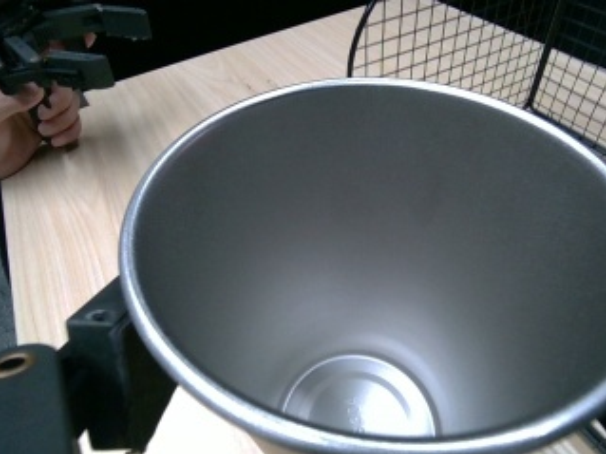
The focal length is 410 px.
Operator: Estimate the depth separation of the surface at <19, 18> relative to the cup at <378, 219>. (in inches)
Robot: 9.1 inches
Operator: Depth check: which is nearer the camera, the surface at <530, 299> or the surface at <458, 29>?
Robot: The surface at <530, 299>
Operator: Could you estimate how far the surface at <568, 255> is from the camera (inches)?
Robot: 2.9 inches
